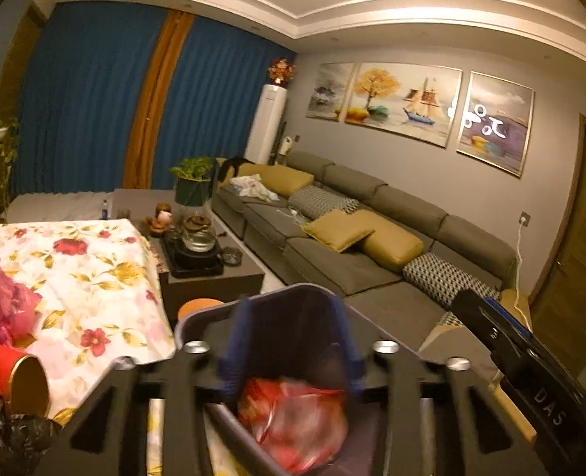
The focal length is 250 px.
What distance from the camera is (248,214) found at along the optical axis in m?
2.074

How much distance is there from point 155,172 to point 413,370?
3296 millimetres

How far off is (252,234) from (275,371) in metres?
1.750

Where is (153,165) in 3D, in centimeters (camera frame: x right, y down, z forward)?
(-172.5, -90.6, 266.7)

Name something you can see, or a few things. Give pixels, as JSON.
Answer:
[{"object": "red cup", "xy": [12, 380]}, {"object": "bin", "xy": [197, 335]}]

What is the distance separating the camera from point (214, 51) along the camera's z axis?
242.3 centimetres

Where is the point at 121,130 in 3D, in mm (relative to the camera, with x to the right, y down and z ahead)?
(-2017, -1269, 2222)

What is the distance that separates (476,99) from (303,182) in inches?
74.52

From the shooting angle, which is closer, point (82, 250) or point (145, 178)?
point (82, 250)

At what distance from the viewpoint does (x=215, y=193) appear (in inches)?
105.40

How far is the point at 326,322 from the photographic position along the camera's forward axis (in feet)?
1.152

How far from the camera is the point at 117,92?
1.973 meters

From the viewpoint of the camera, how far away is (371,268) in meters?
1.545

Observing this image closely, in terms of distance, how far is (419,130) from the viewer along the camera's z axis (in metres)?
1.870

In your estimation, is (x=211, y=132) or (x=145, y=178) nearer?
(x=145, y=178)

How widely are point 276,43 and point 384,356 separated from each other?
12.957ft

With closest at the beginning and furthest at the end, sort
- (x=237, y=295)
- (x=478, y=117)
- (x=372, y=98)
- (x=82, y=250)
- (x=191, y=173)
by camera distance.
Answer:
(x=82, y=250)
(x=237, y=295)
(x=191, y=173)
(x=478, y=117)
(x=372, y=98)

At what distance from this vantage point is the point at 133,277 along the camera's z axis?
32.3 centimetres
